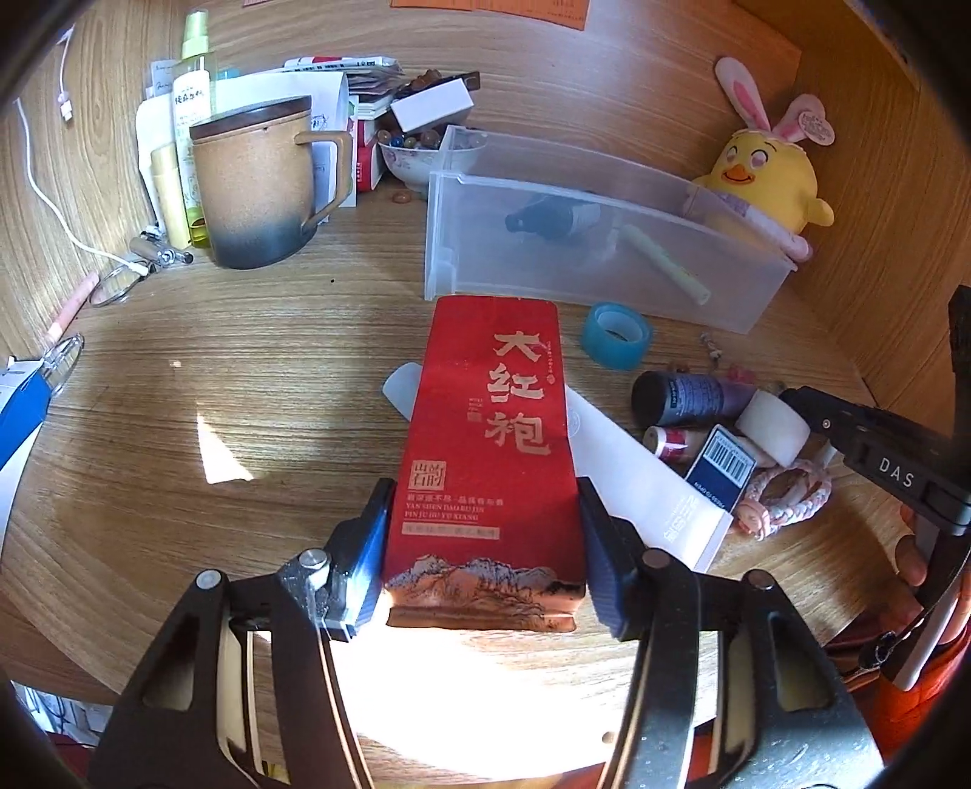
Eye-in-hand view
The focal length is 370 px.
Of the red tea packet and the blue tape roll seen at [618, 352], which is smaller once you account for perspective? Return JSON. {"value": "blue tape roll"}
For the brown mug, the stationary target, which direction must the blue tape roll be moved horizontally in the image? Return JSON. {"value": "left"}
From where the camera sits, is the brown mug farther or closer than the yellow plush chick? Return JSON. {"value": "closer"}
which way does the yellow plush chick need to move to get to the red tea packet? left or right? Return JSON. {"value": "left"}
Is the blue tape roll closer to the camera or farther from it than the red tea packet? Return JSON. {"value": "farther"}
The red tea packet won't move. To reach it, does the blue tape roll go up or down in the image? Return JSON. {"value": "down"}
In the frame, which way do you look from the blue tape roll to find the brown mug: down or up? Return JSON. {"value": "up"}
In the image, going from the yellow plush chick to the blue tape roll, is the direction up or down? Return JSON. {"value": "down"}
